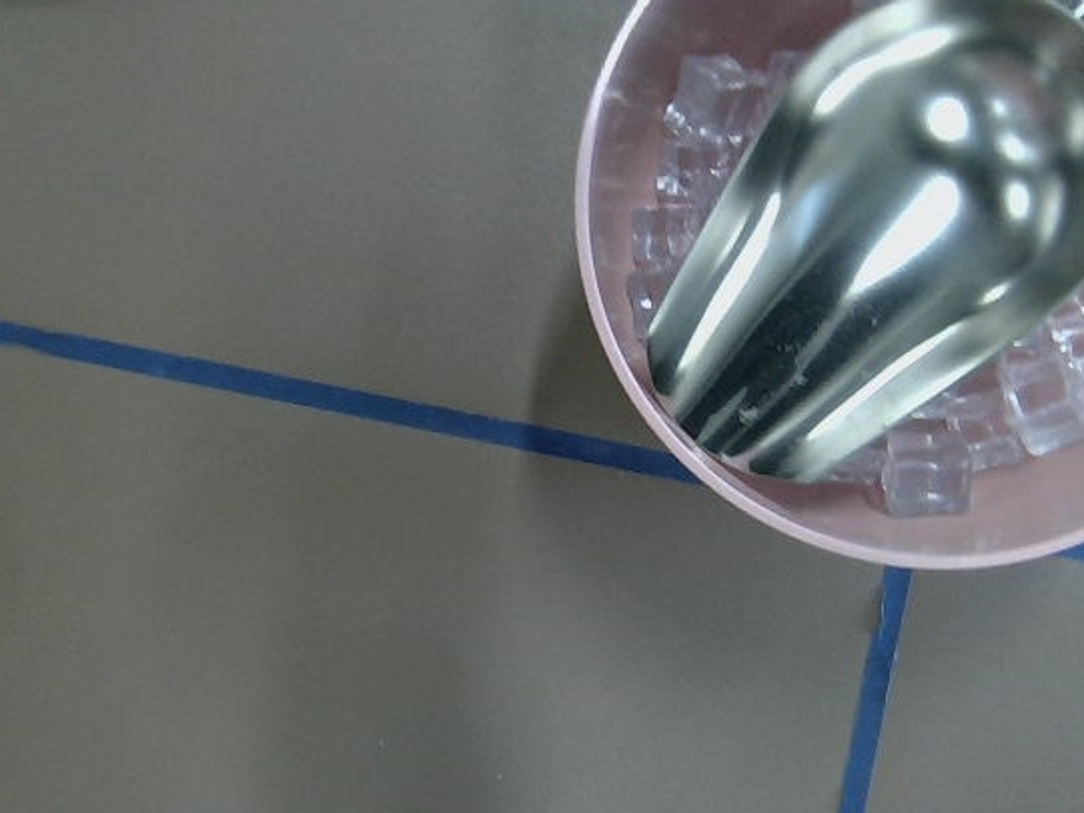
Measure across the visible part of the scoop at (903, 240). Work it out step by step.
True size ≈ 9.6 cm
Endpoints: (755, 146), (1035, 325)
Size in pixels = sqrt((1035 - 755)^2 + (325 - 146)^2) = 332 px
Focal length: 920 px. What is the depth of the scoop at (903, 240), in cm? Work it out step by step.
Distance = focal length * true size / size in pixels = 920 * 9.6 / 332 = 26.6 cm
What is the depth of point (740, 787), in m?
0.35
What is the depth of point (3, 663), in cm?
35.4
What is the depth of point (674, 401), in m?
0.29
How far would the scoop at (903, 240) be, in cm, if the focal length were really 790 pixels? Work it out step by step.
Distance = focal length * true size / size in pixels = 790 * 9.6 / 332 = 22.8 cm
